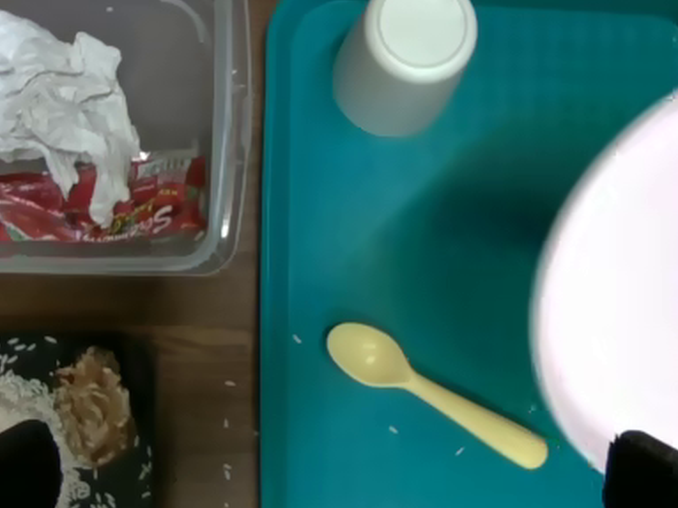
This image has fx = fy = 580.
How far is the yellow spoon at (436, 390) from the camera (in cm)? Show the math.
True span ≈ 15.5 cm
Opposite edges: (330, 336), (546, 447)
Span in pixels = √((546 − 330)² + (447 − 336)²) = 243 px
Distance = focal length × true span / span in pixels = 580 × 15.5 / 243 = 37.0 cm
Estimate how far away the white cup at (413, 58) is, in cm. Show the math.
True span ≈ 5.8 cm
Opposite edges: (354, 26), (457, 82)
Span in pixels = √((457 − 354)² + (82 − 26)²) = 117 px
Distance = focal length × true span / span in pixels = 580 × 5.8 / 117 = 28.8 cm
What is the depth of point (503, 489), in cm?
36.8
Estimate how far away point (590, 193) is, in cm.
19.9
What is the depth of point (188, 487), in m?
0.354
